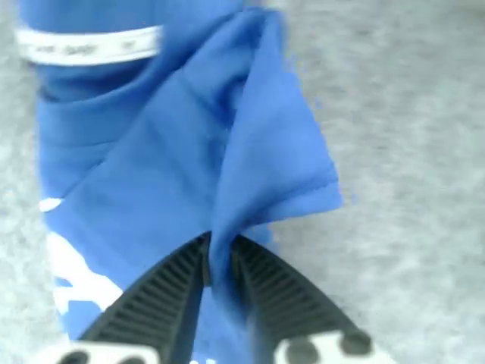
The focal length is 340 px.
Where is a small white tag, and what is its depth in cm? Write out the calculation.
Location: (129, 45)
Edges: (89, 34), (89, 65)
Apparent size = 65 - 34 = 31 px
Physical size ≈ 1.2 cm
Depth = focal length * physical size / apparent size = 340 * 1.2 / 31 = 13.2 cm
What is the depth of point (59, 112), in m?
0.142
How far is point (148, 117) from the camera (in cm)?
14.1
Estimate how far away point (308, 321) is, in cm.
8.6
